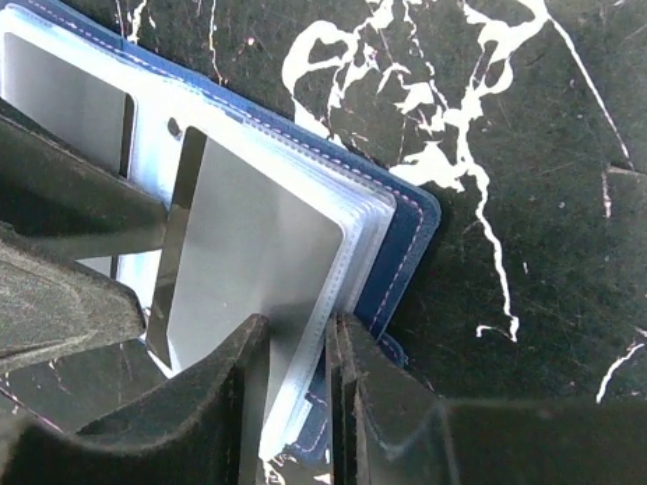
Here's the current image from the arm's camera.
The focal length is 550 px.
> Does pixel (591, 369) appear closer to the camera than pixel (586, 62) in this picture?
No
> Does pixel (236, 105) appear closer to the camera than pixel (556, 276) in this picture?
No
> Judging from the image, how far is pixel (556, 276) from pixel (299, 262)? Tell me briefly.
The distance of pixel (556, 276) from pixel (299, 262) is about 2.4 inches.
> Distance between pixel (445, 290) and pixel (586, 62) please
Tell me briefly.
A string stretched from pixel (445, 290) to pixel (586, 62) would measure 2.4 inches.
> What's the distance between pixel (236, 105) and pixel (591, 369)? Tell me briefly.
Measured point to point, pixel (236, 105) and pixel (591, 369) are 4.4 inches apart.
